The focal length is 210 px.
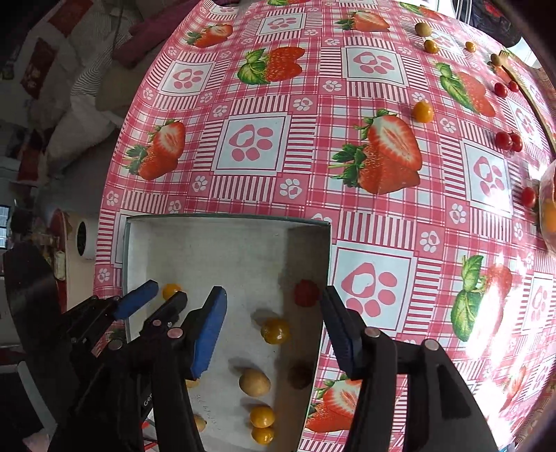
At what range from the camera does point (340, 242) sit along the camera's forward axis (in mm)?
168

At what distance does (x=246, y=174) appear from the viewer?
0.198m

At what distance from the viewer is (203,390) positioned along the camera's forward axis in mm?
190

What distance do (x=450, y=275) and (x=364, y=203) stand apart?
10.2cm

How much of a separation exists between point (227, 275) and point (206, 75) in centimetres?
27.7

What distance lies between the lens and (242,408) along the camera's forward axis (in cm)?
17.5

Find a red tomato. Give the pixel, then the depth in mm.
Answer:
(306, 292), 161 mm

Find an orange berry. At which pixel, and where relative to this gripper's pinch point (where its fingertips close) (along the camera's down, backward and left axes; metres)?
(423,112), offset (-0.152, -0.006, -0.137)

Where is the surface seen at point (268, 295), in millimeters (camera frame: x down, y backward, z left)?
(49, -178, 4)

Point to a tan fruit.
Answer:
[254, 382]

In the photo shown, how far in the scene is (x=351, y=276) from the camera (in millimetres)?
162

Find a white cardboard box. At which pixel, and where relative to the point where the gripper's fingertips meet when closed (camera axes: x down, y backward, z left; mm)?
(226,243), offset (-31, -64, 44)

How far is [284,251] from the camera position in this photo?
0.177 metres

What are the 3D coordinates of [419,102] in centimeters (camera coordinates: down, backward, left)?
(-12.5, -13.4, -13.6)

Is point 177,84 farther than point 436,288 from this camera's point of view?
Yes

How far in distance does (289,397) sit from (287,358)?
4.7cm

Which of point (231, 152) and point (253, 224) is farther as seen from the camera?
point (231, 152)

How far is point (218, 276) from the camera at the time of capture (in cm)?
19.3

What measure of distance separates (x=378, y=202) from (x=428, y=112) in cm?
10.7

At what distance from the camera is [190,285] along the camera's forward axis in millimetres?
202

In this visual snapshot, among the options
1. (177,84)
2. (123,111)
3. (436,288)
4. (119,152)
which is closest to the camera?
(436,288)
